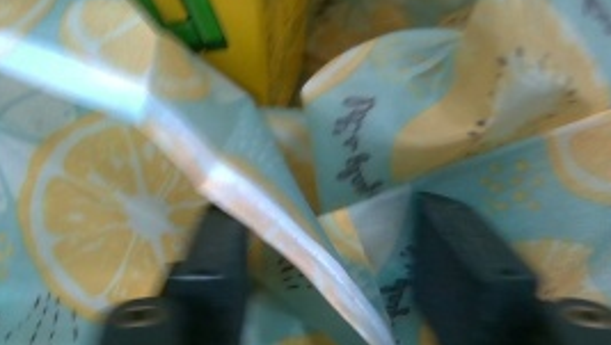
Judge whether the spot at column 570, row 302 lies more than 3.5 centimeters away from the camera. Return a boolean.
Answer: True
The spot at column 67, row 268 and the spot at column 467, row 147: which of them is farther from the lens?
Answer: spot at column 67, row 268
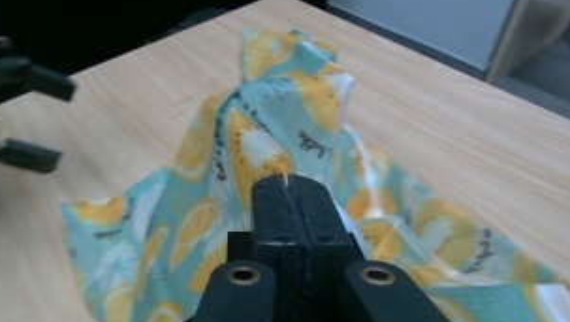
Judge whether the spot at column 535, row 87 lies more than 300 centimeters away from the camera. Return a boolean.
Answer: False
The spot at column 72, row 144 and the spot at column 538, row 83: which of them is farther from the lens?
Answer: spot at column 538, row 83
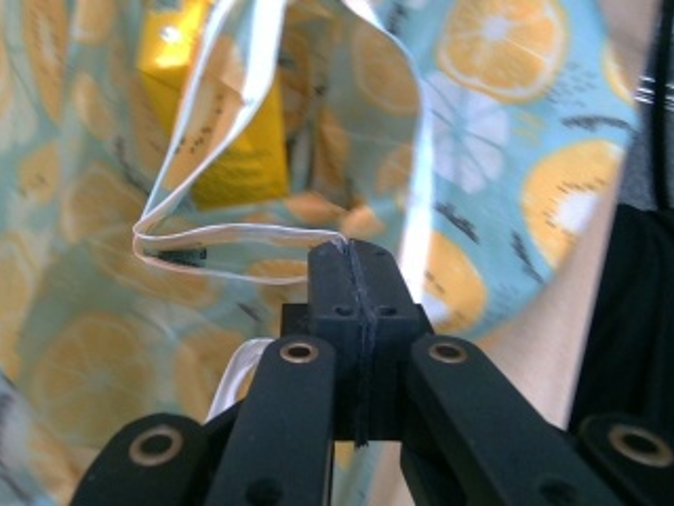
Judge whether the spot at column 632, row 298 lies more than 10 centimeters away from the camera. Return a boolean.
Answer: True
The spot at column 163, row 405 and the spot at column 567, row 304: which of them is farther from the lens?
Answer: spot at column 567, row 304
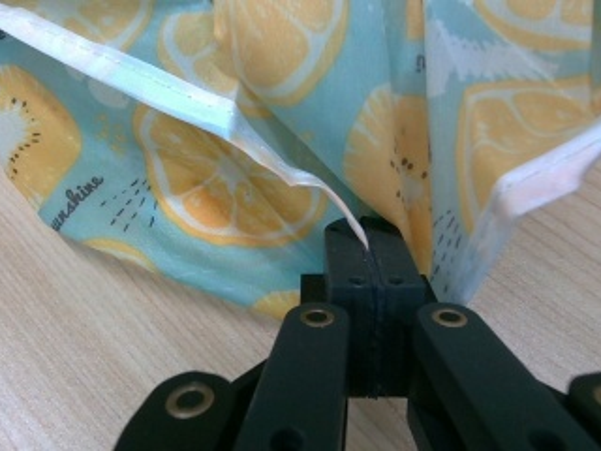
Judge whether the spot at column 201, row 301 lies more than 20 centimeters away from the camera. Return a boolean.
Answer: False
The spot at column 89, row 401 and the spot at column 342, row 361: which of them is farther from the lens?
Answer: spot at column 89, row 401
